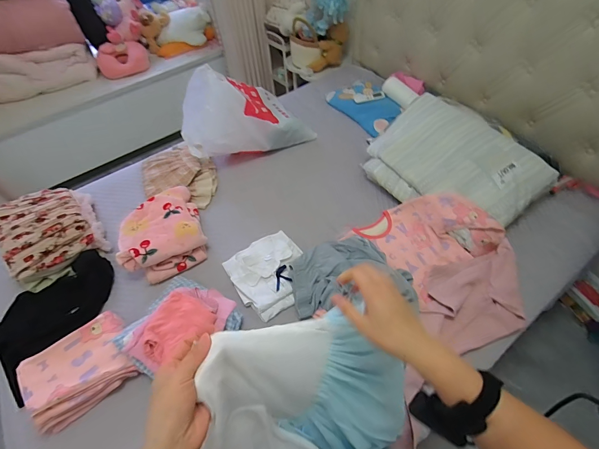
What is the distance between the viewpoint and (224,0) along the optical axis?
1.783 metres

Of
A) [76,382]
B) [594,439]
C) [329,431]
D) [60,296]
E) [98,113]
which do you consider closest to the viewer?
[329,431]

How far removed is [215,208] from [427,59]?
3.814 feet

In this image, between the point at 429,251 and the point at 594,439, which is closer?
the point at 429,251

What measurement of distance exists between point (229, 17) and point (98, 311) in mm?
1732

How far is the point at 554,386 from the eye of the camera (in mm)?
1331

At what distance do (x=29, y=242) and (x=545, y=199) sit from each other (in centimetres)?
177.7

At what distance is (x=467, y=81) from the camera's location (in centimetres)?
133.9

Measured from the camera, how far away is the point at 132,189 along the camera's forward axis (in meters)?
1.290

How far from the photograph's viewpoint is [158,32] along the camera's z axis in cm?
198.6

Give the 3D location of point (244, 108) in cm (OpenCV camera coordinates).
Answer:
(-20.6, -43.5, 118.5)

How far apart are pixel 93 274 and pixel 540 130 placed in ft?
5.635

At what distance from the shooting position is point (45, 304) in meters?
1.026

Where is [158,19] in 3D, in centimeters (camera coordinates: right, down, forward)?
(-86.7, -126.3, 194.3)

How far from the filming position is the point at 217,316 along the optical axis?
914mm

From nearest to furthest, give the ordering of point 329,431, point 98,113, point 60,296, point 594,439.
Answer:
point 329,431 < point 60,296 < point 594,439 < point 98,113

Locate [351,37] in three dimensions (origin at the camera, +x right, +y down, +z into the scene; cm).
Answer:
(29.2, -104.5, 176.3)

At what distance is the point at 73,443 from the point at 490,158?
4.837 feet

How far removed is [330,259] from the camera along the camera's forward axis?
1007 mm

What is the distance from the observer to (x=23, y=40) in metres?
1.687

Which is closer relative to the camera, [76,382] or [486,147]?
[76,382]

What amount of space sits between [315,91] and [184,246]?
3.507ft
